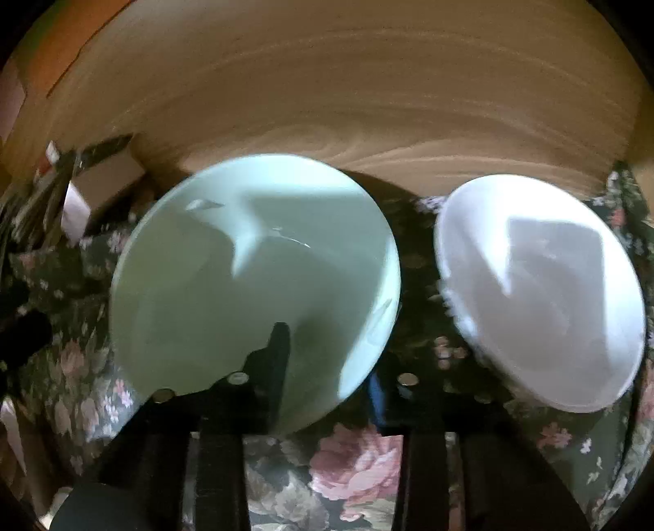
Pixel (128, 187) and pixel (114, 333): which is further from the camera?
pixel (128, 187)

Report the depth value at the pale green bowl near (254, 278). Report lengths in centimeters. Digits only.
15.4

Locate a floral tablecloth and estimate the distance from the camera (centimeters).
(355, 461), 9.1 cm

